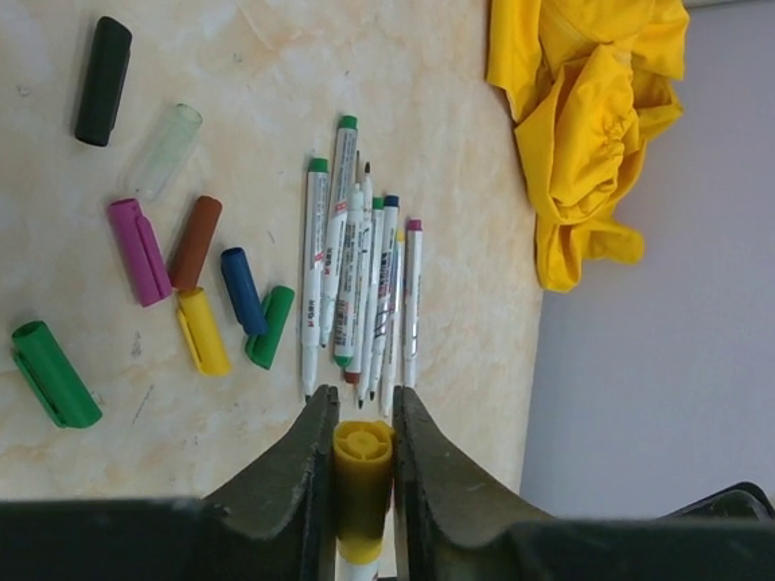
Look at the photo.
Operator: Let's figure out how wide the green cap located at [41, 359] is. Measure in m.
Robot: 0.014 m
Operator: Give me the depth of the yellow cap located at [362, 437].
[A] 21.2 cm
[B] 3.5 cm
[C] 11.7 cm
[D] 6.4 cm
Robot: C
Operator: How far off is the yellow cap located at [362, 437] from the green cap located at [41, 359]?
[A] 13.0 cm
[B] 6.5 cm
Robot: A
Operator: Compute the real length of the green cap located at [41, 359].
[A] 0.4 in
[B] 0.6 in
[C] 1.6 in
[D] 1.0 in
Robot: C
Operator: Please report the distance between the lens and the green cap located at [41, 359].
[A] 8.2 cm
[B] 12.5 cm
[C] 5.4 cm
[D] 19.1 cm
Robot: D
